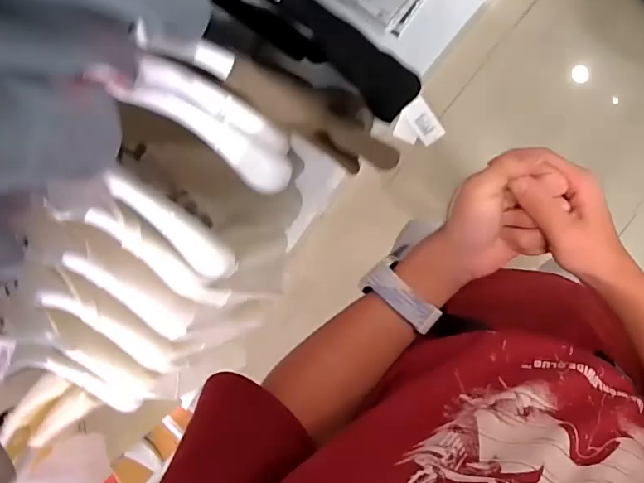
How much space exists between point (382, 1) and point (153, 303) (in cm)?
96.0

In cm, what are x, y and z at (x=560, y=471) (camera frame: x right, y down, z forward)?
(12.8, 13.9, 25.2)

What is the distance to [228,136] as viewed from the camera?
0.609 metres

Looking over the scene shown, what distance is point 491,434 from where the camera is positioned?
0.280 meters

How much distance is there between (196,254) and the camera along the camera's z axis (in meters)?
0.662

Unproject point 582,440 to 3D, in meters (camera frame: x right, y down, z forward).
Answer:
(0.155, 0.131, 0.273)

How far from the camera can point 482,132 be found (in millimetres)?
1318

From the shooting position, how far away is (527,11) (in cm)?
122.2

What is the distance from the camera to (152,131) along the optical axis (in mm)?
886

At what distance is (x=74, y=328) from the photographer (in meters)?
0.686

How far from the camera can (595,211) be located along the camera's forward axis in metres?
0.341

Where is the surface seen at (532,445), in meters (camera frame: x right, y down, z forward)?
(0.118, 0.126, 0.268)

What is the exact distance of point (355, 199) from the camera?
1.432 m
